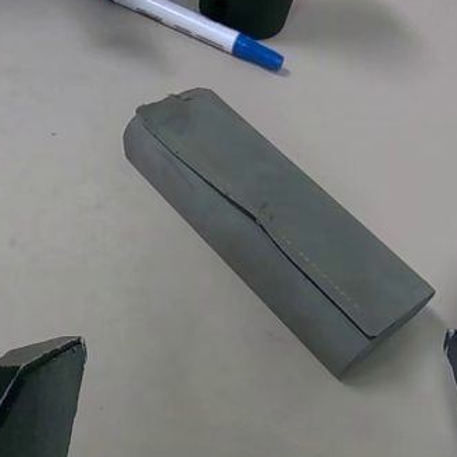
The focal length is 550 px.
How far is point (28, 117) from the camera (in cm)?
27.7
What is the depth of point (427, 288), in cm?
22.0
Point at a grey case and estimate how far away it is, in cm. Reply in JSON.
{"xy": [310, 260], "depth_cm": 21.8}
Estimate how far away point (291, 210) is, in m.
0.232
